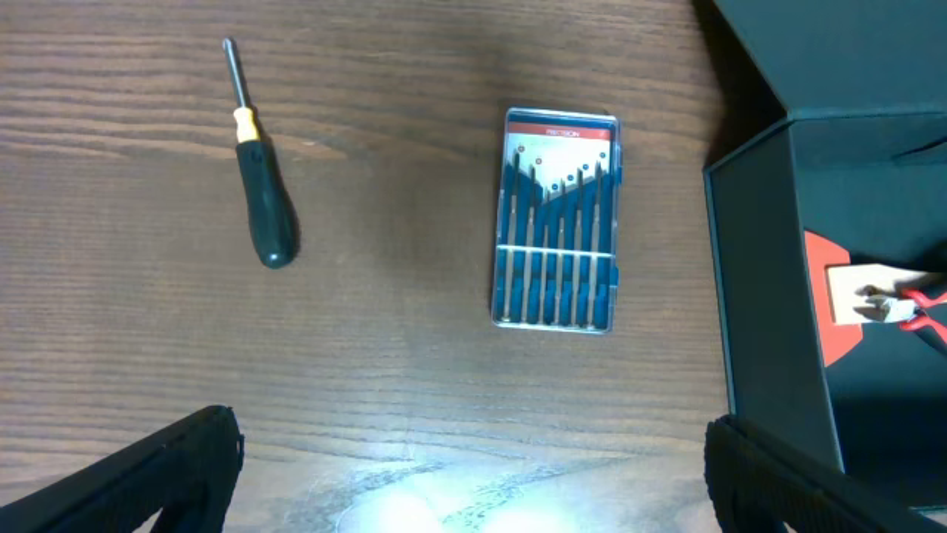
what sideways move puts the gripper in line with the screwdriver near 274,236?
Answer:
left 0.114 m
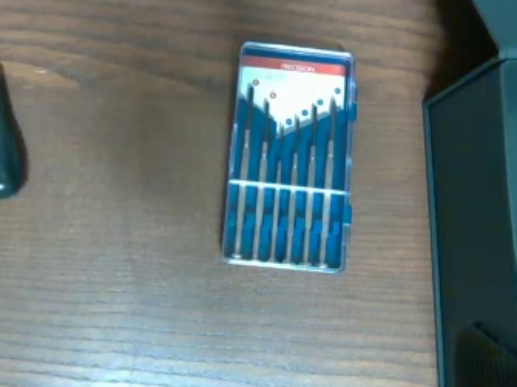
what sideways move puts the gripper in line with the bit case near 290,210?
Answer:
right 0.043 m
